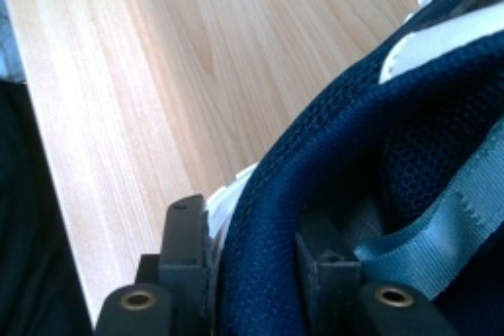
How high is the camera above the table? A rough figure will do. 25 cm
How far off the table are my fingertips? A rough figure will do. 14 cm
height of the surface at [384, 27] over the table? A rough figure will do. 0 cm
